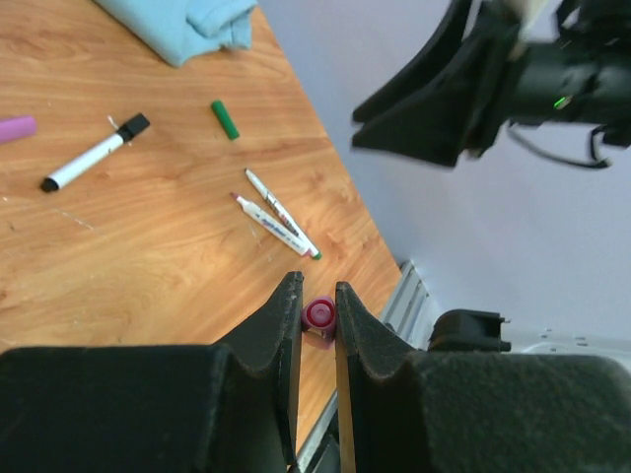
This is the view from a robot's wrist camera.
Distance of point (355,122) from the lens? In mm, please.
approx. 323 mm
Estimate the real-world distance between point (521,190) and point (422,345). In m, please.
approx. 0.286 m
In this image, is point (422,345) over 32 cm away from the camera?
yes
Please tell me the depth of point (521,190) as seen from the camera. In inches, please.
approx. 23.5 in
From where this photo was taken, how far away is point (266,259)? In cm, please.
approx. 37.9 cm
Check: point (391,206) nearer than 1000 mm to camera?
yes
